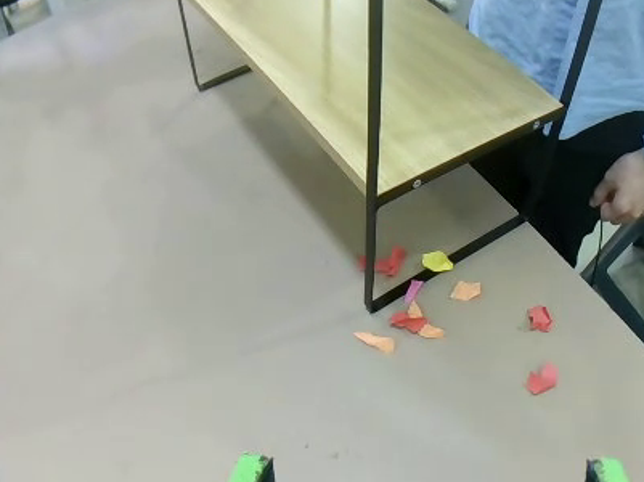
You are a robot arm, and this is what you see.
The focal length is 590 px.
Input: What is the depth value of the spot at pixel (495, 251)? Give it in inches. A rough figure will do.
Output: 22 in
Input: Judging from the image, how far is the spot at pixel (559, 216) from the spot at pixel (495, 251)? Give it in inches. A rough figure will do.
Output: 13 in
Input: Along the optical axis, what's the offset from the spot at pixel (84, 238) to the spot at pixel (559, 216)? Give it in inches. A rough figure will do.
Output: 7 in
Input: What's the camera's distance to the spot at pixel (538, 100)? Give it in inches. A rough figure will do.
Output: 17 in
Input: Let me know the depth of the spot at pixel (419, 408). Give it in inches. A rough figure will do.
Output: 19 in
